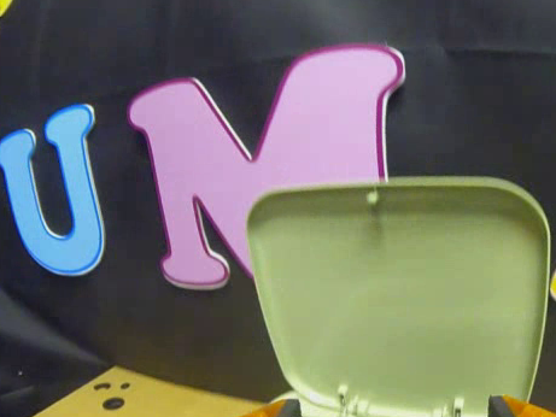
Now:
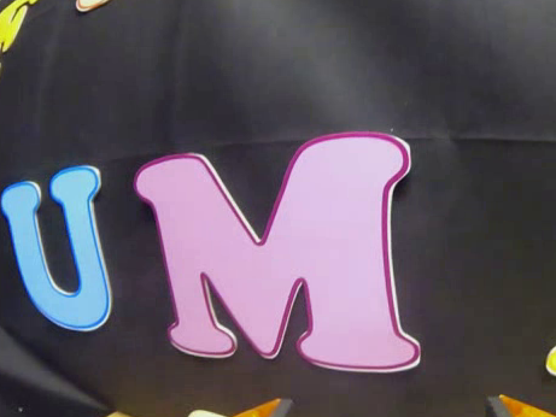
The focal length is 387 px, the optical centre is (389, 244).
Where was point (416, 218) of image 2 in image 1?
[412, 129]
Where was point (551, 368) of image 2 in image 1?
[555, 292]
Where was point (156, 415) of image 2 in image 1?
[153, 364]
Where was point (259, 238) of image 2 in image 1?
[252, 154]
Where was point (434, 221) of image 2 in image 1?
[430, 131]
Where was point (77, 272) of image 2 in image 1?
[71, 214]
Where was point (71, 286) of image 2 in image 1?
[65, 229]
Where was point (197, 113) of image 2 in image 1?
[191, 42]
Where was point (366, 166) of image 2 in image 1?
[359, 76]
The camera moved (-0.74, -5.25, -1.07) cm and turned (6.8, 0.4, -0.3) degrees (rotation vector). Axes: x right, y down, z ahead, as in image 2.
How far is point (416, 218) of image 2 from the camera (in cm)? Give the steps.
Same point in image 1: (412, 129)
Lens distortion: too large to triangulate
Depth by eye ≈ 37.3 cm
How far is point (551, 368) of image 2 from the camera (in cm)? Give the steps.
Same point in image 1: (555, 292)
Lens distortion: too large to triangulate
Depth by eye ≈ 39.5 cm
